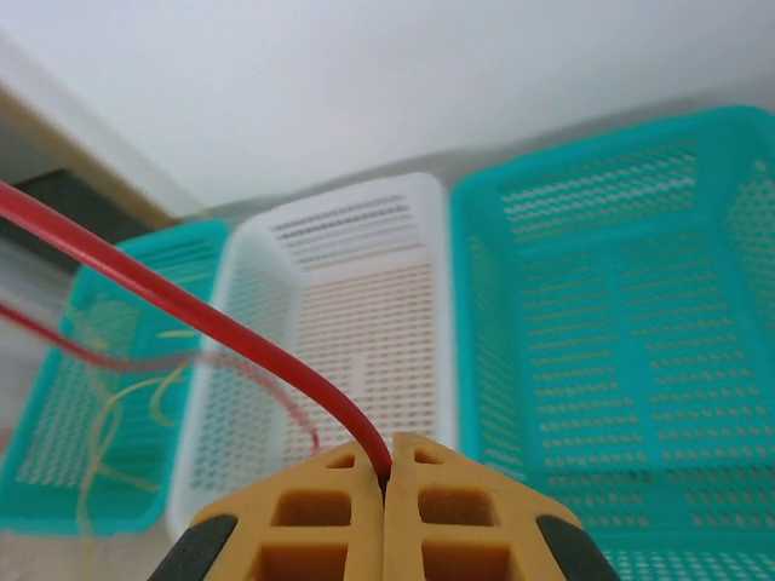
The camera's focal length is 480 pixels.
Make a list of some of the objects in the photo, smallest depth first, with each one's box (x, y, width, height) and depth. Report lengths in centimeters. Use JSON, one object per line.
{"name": "teal plastic basket", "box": [452, 108, 323, 473], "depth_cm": 45.4}
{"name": "teal plastic basket", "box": [0, 222, 228, 314], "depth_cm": 56.6}
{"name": "white plastic basket", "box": [167, 174, 290, 362], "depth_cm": 58.6}

